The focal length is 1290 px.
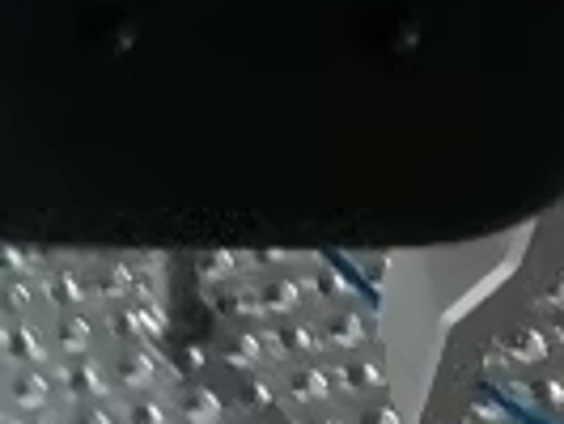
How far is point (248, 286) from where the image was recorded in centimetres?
34.9

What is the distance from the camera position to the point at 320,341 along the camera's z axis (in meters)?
0.34

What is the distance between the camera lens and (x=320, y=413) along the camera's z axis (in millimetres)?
328

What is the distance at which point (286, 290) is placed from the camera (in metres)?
0.35

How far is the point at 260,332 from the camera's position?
34.1 cm
